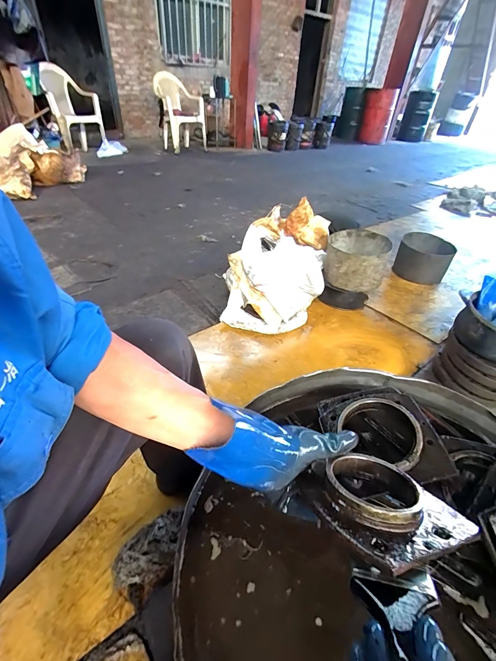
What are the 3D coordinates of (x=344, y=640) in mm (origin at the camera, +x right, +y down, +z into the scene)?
(106, 342, 340)

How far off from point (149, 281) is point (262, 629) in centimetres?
147.9

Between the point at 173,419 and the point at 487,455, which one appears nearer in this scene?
the point at 173,419

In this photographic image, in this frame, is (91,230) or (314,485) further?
(91,230)

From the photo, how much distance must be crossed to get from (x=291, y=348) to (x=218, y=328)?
0.327 meters

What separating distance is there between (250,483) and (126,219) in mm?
2223

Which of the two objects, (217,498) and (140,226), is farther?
(140,226)

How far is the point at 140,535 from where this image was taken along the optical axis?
69.5cm

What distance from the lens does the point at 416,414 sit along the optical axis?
487mm

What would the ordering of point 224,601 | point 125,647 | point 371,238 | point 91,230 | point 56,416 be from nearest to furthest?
point 56,416
point 224,601
point 125,647
point 371,238
point 91,230

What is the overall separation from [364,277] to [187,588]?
1292 mm

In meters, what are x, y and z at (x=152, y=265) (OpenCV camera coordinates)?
(-0.518, -0.351, 1.679)

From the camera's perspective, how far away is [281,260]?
145.5 cm

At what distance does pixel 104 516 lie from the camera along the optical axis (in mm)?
766

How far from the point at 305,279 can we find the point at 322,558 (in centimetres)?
116.5

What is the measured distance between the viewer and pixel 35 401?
28.0 cm

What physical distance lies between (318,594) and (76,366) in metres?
0.392

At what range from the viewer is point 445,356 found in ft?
3.520

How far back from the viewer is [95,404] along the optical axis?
0.370m

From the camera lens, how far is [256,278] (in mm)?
1369

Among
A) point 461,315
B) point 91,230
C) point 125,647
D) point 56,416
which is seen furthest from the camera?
point 91,230

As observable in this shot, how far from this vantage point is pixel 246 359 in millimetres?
1231

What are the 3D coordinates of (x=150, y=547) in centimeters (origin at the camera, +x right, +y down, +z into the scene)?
(-21.1, 47.2, 67.1)
